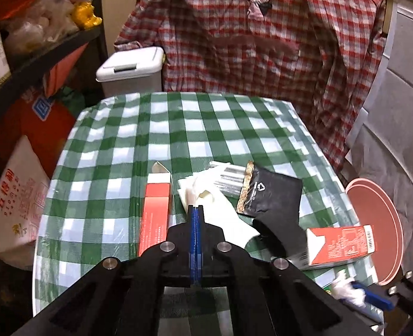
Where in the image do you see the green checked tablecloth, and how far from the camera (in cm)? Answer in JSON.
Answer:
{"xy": [142, 137], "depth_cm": 27.5}

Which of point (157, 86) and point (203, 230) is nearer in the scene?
point (203, 230)

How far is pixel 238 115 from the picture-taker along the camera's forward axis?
1.106 ft

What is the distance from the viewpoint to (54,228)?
162mm

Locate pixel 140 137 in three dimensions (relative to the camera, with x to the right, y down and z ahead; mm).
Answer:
(-105, -49, 276)

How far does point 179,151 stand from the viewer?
26.5 centimetres

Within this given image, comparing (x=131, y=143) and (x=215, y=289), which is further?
(x=131, y=143)

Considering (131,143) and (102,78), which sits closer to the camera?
(131,143)

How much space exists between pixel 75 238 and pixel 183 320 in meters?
0.151

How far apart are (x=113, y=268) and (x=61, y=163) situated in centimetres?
24.9

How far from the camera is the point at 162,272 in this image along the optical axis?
66 mm

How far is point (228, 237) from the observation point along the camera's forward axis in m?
0.155

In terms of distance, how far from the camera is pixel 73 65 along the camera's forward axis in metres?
0.387

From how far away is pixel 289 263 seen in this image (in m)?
0.067

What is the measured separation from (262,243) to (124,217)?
161 mm

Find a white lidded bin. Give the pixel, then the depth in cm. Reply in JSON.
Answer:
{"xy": [133, 68], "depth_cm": 40.7}

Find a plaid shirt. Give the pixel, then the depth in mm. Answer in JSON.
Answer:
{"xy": [255, 45], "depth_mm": 491}

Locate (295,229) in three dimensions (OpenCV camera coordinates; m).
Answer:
(0.082, 0.056, 0.147)

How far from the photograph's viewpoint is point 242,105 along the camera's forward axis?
0.362 meters

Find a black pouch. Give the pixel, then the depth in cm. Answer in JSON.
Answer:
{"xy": [272, 197], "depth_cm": 21.6}

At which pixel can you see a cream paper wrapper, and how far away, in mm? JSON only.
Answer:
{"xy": [216, 206], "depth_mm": 173}

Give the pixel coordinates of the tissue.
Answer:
[347, 292]

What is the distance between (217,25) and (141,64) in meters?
0.301
